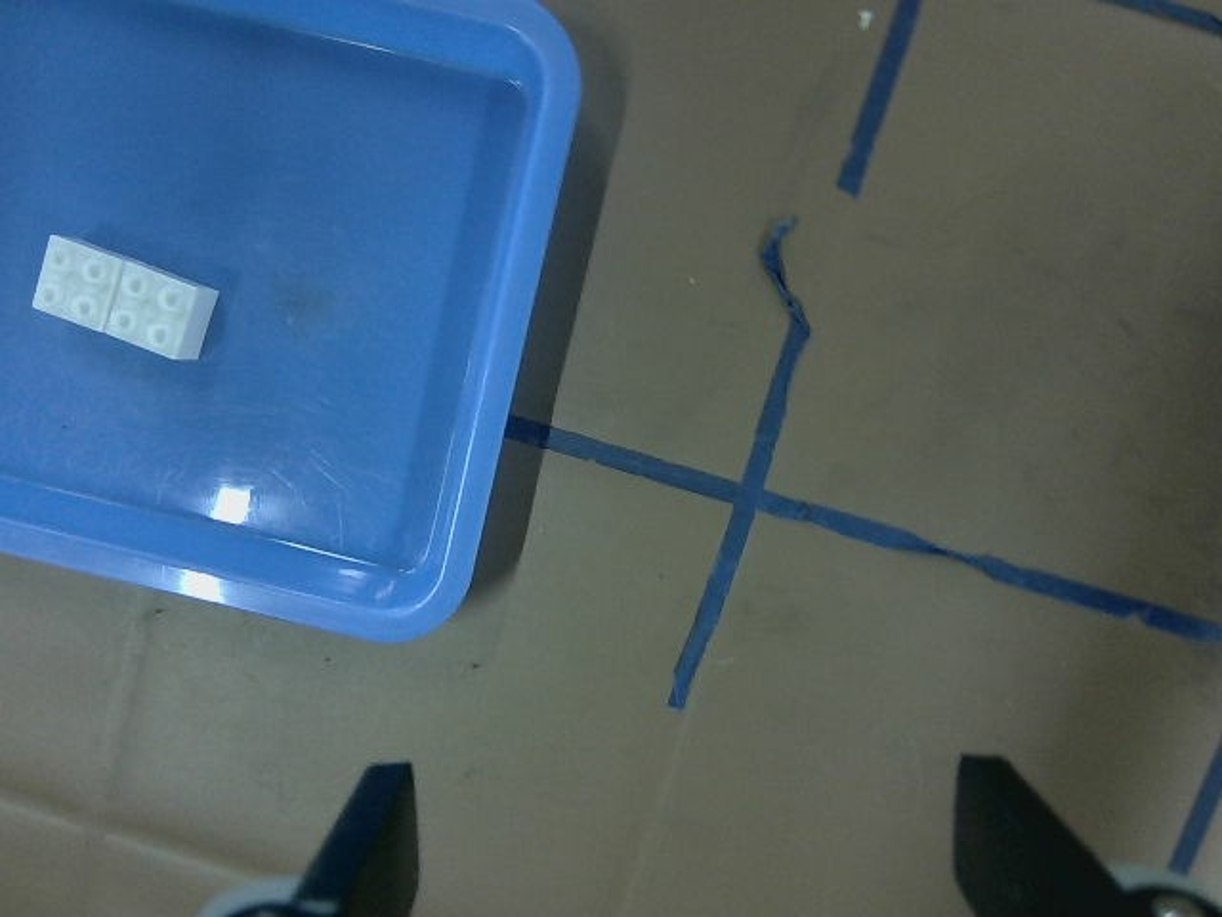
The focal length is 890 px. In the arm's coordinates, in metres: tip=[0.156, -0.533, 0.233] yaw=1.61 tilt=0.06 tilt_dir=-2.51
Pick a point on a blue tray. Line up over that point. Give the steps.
Blue tray: at (346, 167)
Spot straight below the gripper: (662, 558)
Gap right in the picture ≈ -0.130 m
Gap up in the picture ≈ 0.170 m
Picture right, in the arm's axes = (cos(yaw), sin(yaw)) = (cos(1.61), sin(1.61)) = (-0.039, 0.999)
Picture up, in the arm's axes = (-sin(yaw), cos(yaw)) = (-0.999, -0.039)
Move = gap right × picture right + gap up × picture up = -0.130 × (-0.039, 0.999) + 0.170 × (-0.999, -0.039) = (-0.165, -0.137) m
Goal = tip + move = (0.156, -0.533) + (-0.165, -0.137) = (-0.009, -0.670) m
Length of the move = √((-0.165)² + (-0.137)²) = 0.214 m
Lined up before moving (within 0.02 m)? 0.214 ≥ 0.02, so no
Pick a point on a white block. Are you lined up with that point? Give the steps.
White block: at (79, 281)
Spot straight below the gripper: (662, 558)
Gap right in the picture ≈ -0.240 m
Gap up in the picture ≈ 0.123 m
Picture right, in the arm's axes = (cos(yaw), sin(yaw)) = (cos(1.61), sin(1.61)) = (-0.039, 0.999)
Picture up, in the arm's axes = (-sin(yaw), cos(yaw)) = (-0.999, -0.039)
Move = gap right × picture right + gap up × picture up = -0.240 × (-0.039, 0.999) + 0.123 × (-0.999, -0.039) = (-0.114, -0.245) m
Goal = tip + move = (0.156, -0.533) + (-0.114, -0.245) = (0.042, -0.778) m
Length of the move = √((-0.114)² + (-0.245)²) = 0.270 m
Lined up (within 0.02 m)? 0.270 ≥ 0.02, so no
